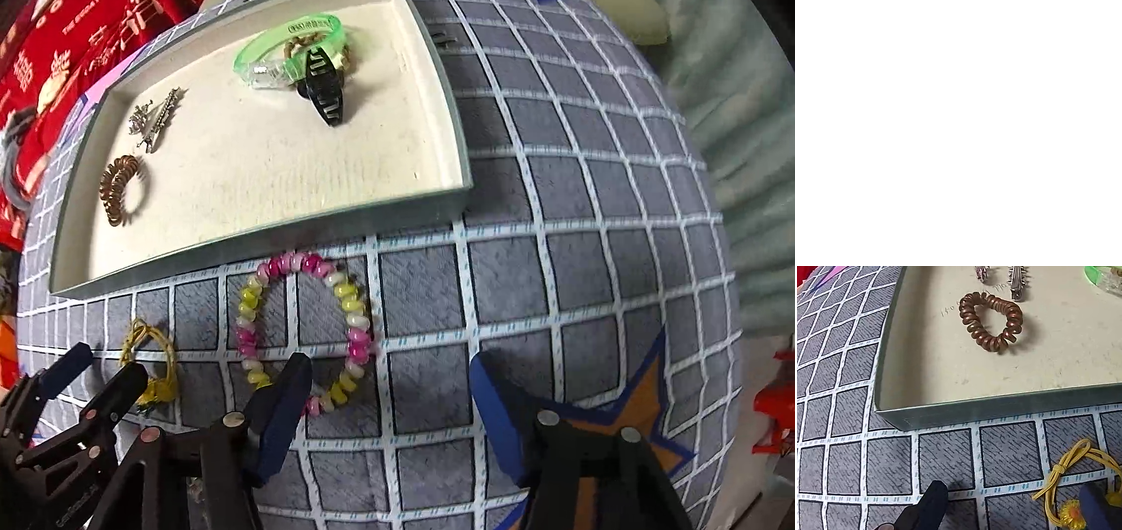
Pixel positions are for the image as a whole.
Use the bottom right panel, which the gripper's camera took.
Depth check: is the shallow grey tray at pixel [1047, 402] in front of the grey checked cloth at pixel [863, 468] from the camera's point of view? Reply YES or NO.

YES.

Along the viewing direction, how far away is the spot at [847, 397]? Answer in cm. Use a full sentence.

The camera sees the spot at [847, 397] at a depth of 16.8 centimeters.

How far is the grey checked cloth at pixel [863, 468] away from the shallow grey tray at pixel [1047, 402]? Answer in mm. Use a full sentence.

The straight-line distance between the grey checked cloth at pixel [863, 468] and the shallow grey tray at pixel [1047, 402] is 124 millimeters.

